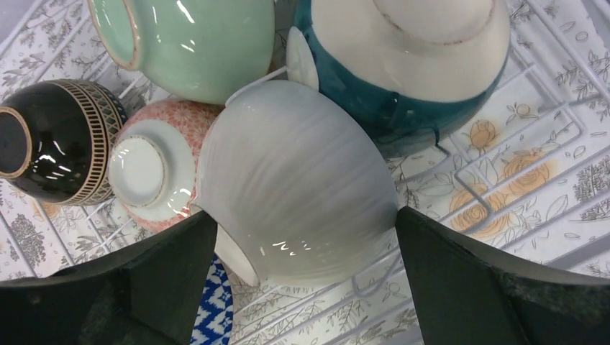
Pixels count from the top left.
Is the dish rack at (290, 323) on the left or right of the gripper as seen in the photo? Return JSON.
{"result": "left"}
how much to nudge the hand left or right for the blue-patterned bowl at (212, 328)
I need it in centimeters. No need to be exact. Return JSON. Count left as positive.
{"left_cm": 7}
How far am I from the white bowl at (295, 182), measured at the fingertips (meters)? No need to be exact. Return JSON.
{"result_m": 0.03}
